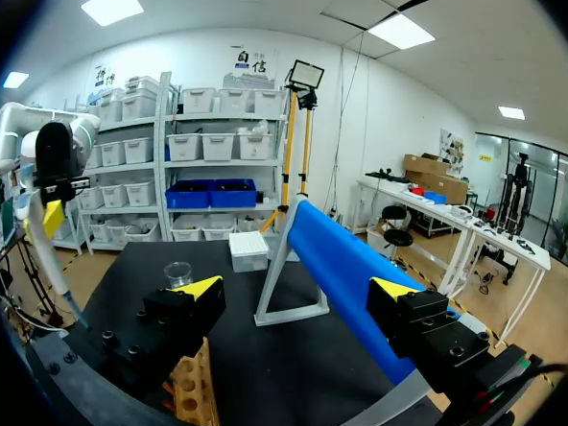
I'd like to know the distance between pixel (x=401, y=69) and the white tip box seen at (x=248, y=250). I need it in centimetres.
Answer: 349.9 cm
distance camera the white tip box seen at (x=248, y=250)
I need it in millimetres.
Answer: 550 mm
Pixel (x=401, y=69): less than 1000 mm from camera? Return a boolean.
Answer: false
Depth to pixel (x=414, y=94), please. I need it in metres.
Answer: 2.475 m
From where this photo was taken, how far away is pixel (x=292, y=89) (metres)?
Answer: 1.464 m
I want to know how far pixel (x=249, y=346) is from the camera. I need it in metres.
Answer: 0.321 m
